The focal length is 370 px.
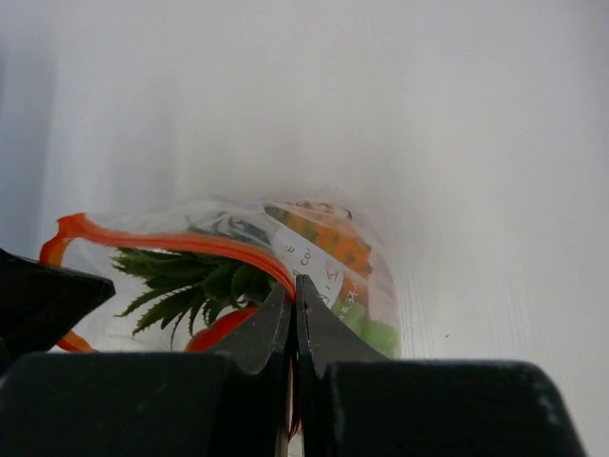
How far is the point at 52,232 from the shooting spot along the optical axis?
375 millimetres

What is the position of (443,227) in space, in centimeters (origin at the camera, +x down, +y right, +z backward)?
(-0.5, 14.2, -37.9)

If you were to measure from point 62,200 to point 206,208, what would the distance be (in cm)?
15.1

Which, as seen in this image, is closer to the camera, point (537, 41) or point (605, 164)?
point (605, 164)

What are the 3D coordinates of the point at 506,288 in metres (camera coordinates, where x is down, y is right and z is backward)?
(0.056, 0.201, -0.368)

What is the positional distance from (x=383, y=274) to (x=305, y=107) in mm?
195

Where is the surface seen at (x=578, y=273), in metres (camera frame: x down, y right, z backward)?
(0.042, 0.275, -0.371)

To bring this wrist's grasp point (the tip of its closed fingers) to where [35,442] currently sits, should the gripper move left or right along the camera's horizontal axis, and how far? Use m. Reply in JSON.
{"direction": "left", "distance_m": 0.018}

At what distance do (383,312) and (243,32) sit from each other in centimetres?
34.1

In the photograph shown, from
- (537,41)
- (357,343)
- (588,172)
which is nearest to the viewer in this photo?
(357,343)

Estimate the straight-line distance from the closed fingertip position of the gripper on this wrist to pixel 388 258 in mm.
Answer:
240

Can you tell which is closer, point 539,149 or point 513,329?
point 513,329

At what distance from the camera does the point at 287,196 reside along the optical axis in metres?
0.383

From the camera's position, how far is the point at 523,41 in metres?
0.417

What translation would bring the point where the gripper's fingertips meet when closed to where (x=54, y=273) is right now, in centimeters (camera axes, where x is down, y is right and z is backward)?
(0.5, -14.8, -7.5)

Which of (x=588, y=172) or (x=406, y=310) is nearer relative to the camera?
(x=406, y=310)

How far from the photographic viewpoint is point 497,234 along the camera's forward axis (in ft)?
1.238

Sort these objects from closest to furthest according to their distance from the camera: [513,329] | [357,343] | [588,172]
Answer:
[357,343]
[513,329]
[588,172]

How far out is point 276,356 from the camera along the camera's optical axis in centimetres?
7.4

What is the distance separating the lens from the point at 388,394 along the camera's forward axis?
32 millimetres

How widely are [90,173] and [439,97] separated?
380mm

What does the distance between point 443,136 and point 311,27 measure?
0.193m

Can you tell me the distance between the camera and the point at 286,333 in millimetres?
90

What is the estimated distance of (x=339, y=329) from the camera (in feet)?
0.301

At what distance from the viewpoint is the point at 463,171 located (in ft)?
1.277

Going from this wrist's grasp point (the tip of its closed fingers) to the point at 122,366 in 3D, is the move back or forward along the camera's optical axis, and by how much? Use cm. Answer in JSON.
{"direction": "back", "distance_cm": 11.6}

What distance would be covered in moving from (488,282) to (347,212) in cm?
15.6
